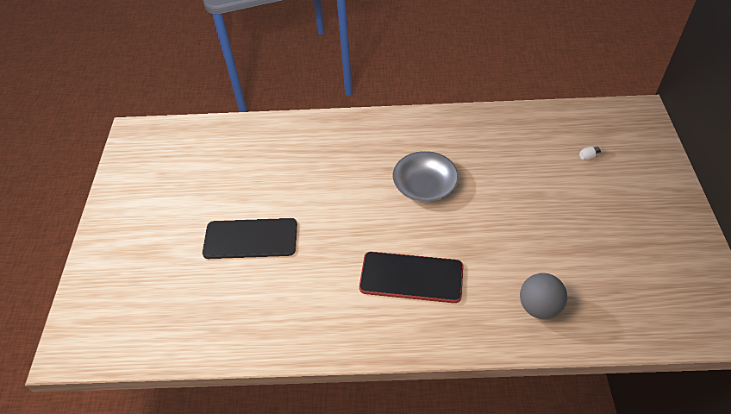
quick check: the ball at x=543, y=296 or the phone at x=250, y=238 closer to cam?
=> the ball
quick check: pixel x=364, y=212 or pixel x=346, y=56 closer to cam?
=> pixel x=364, y=212
quick check: pixel x=30, y=131 or the plug at x=590, y=153 closer to cam?
=> the plug at x=590, y=153
quick check: pixel x=377, y=178 or pixel x=4, y=221 closer to cam?
=> pixel x=377, y=178
quick check: pixel x=691, y=386 or pixel x=559, y=50 closer to cam?
=> pixel x=691, y=386
Pixel x=364, y=212 from the plug at x=590, y=153, distance? Use inches. Roughly is fine. Say it as you would aloud.
=> sixteen inches
Please estimate how far the ball at x=543, y=296 lies from pixel x=377, y=178. Use inches. Roughly is fine. Say it as you would aloud.
=> fourteen inches
Distance from pixel x=30, y=131 to the phone at x=250, y=238? Use inches. Roughly is fine. Say it as you would aloud.
=> sixty-one inches
